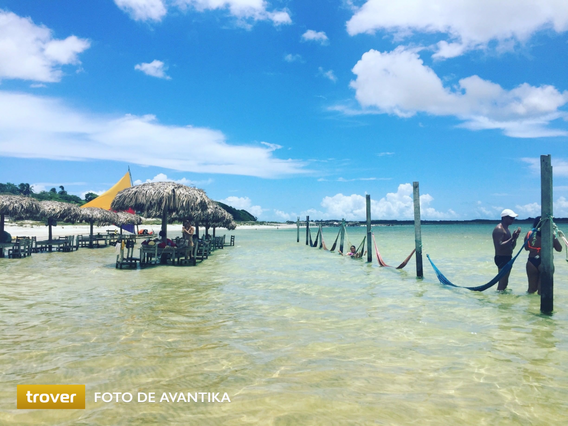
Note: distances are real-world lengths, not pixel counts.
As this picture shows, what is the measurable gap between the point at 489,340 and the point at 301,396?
322 cm

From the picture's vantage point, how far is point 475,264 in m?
16.0

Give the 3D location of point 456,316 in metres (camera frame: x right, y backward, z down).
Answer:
(3.11, -6.66, 1.86)

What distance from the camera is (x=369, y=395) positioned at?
139 inches

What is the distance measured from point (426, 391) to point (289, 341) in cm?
196

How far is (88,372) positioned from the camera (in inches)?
157

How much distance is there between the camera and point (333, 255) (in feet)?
65.1

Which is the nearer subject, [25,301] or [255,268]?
[25,301]

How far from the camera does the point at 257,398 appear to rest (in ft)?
11.4

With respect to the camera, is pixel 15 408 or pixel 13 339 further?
pixel 13 339

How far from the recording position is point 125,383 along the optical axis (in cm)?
373

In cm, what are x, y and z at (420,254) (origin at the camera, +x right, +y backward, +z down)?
(405, -1101, 124)

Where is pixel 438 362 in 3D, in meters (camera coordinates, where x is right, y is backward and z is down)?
(1.82, -4.36, 1.76)

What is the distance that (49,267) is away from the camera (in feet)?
41.5

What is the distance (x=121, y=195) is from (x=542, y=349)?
43.7ft

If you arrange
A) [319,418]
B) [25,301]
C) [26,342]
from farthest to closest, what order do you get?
[25,301], [26,342], [319,418]

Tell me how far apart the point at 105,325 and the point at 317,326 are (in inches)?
129

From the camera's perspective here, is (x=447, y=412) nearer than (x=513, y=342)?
Yes

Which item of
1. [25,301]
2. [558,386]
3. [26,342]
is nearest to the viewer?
[558,386]

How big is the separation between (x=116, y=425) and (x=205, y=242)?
1334cm

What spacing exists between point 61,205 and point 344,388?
67.3 feet

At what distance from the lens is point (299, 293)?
8672mm

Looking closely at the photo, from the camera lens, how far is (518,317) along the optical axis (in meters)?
6.49
